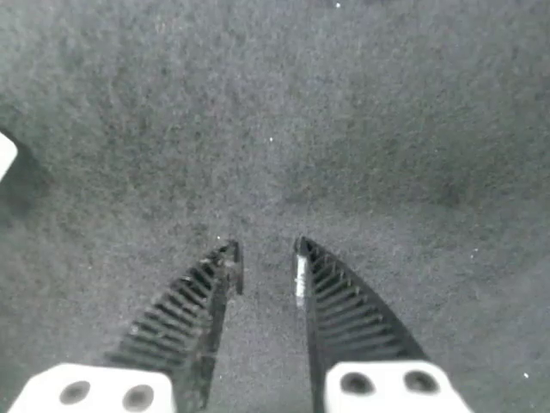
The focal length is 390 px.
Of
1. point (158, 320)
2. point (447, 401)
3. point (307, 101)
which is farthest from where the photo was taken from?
point (307, 101)

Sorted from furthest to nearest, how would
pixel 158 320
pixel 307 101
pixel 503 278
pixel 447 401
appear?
pixel 503 278, pixel 307 101, pixel 158 320, pixel 447 401

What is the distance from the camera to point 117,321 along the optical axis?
0.168m

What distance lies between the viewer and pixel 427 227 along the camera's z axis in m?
0.139

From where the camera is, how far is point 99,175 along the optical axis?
135 mm

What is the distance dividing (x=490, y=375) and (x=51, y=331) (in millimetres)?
196

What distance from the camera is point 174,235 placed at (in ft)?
0.477

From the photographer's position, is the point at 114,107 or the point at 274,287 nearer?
the point at 114,107

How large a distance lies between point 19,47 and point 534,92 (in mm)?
154

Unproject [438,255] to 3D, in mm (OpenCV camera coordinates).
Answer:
(58, 18, 144)

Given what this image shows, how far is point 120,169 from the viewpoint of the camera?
0.438 feet

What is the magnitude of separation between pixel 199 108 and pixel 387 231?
0.254 feet

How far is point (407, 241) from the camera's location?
14.2 centimetres

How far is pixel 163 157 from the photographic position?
0.130 m

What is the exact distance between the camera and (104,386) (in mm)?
72

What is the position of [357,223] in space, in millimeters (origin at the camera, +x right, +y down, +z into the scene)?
(27, 6, 139)

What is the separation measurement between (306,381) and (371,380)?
116 millimetres

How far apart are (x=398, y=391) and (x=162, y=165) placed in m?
0.099

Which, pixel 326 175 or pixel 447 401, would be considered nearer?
pixel 447 401

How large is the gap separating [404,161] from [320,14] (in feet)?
0.171

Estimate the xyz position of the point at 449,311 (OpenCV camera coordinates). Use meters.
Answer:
(0.067, 0.042, 0.156)

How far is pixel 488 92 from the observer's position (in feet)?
0.380

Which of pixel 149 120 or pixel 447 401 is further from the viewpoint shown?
pixel 149 120
